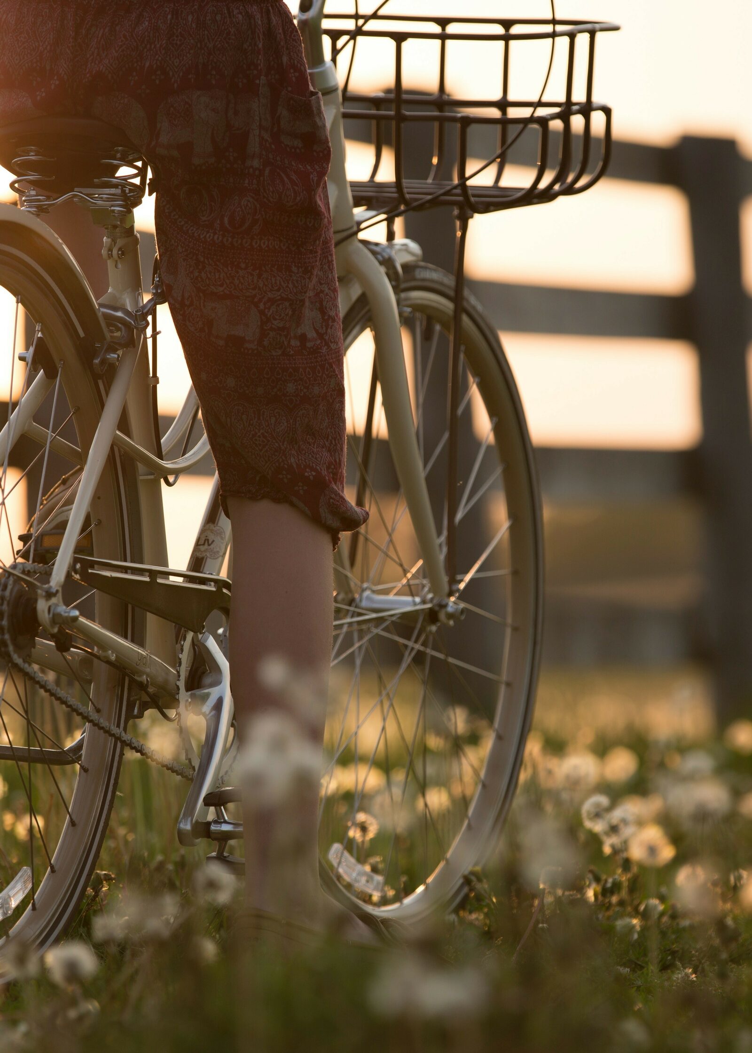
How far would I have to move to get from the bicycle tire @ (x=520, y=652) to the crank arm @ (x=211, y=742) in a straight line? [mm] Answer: ~563 mm
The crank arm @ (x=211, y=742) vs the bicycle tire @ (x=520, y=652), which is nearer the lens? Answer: That would be the crank arm.
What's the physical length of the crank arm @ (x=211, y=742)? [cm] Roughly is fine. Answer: Around 16 cm long.
